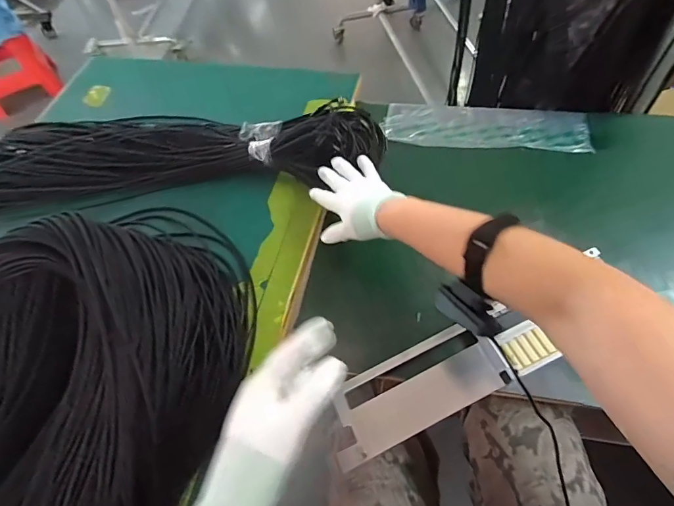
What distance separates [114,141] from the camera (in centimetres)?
65.7

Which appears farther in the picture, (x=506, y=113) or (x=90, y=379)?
(x=506, y=113)

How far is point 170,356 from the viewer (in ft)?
1.427

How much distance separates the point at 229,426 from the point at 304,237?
0.315 metres

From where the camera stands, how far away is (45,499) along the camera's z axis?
0.373 meters

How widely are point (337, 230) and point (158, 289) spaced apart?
22.4 cm

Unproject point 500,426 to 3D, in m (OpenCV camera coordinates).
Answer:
(0.201, 0.211, 0.466)

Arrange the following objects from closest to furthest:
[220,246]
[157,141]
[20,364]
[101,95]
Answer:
[20,364] < [220,246] < [157,141] < [101,95]

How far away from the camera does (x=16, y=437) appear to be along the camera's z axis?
446mm

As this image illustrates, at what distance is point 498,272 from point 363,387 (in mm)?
222

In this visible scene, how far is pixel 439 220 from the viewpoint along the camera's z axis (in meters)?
0.410

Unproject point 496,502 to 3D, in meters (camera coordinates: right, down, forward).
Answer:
(0.194, 0.301, 0.462)

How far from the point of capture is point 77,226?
16.39 inches

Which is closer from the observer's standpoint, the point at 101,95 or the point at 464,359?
the point at 464,359

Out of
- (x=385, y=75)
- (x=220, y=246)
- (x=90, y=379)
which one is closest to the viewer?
(x=90, y=379)

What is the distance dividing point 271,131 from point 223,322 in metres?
0.326

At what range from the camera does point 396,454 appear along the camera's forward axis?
58.0 centimetres

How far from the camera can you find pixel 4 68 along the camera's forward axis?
2.078 metres

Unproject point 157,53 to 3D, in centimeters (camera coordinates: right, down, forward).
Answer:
(-92.8, -104.5, 214.9)

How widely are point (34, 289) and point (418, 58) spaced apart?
226.2 centimetres

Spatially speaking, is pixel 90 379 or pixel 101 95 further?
pixel 101 95

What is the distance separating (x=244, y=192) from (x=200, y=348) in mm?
297

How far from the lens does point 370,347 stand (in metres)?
0.560
